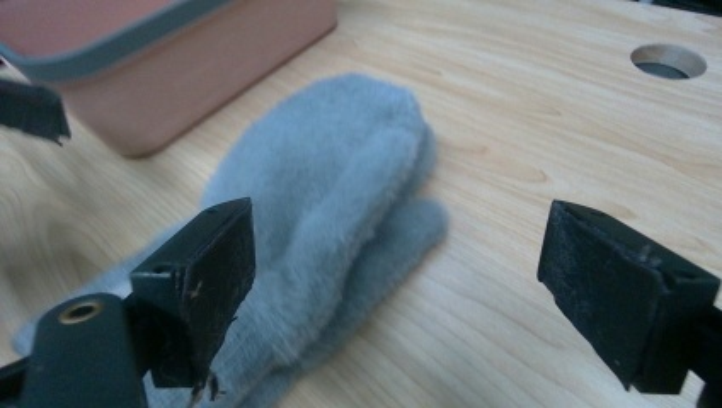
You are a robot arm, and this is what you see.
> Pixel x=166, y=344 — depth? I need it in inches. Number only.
2.6
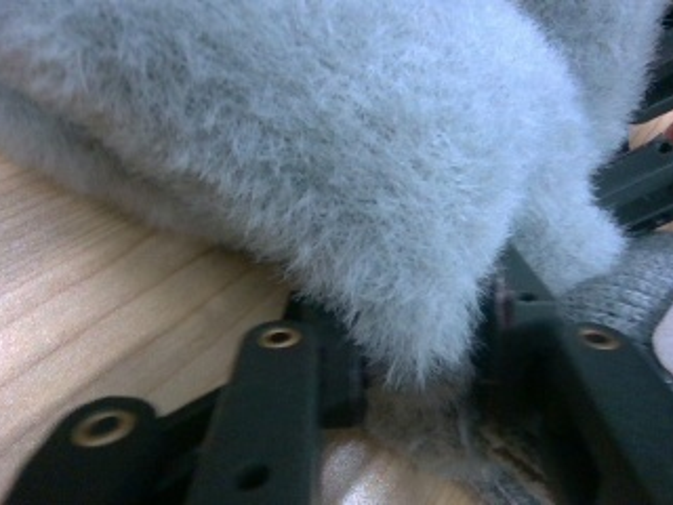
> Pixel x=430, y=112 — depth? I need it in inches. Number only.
3.0
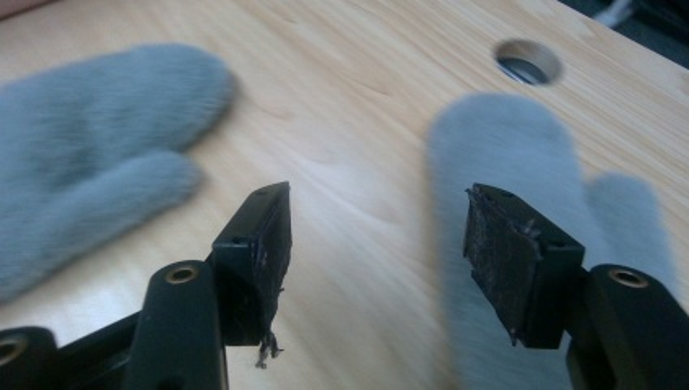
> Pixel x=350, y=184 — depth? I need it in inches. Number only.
7.8
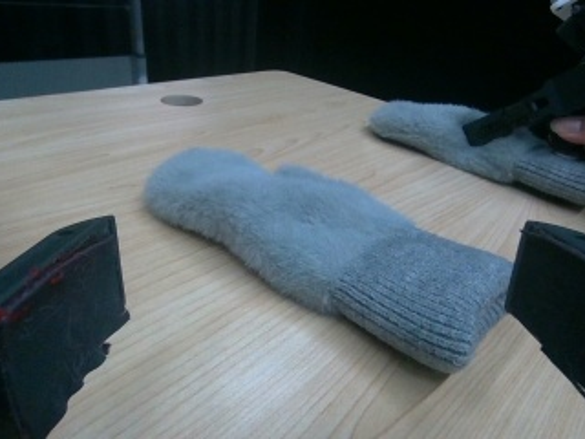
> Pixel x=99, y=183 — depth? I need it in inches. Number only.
11.1
